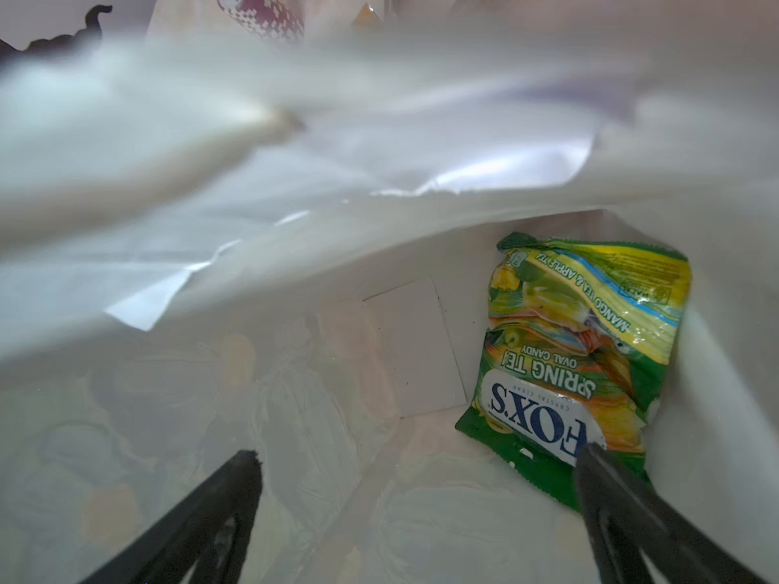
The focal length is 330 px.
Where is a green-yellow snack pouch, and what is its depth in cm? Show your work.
Pixel: (584, 302)
Edge pixels: (543, 489), (597, 242)
Size in the image = √((597 − 543)² + (489 − 242)²) = 253 px
Physical size ≈ 14.2 cm
Depth = focal length × physical size ÷ size in the image = 330 × 14.2 ÷ 253 = 18.5 cm
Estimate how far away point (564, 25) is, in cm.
23.6
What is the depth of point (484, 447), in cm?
24.8
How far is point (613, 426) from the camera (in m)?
0.18
